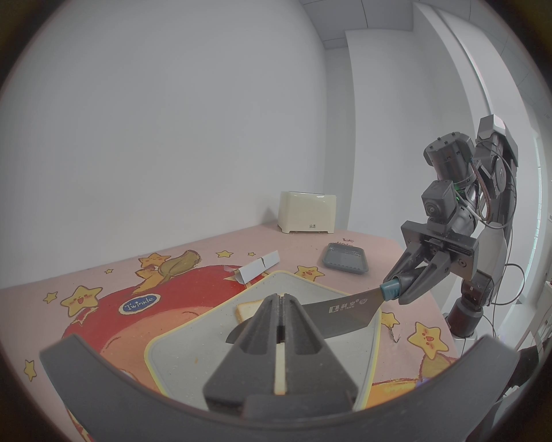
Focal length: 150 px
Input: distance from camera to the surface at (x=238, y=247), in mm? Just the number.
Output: 403
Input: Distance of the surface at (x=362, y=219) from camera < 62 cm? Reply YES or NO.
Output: NO.
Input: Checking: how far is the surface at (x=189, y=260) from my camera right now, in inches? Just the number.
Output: 11.8
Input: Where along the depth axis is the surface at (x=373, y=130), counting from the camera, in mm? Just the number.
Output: 1043
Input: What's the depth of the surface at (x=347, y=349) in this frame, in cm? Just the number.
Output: 12.4
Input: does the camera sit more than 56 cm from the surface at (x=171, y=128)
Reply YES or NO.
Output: NO.
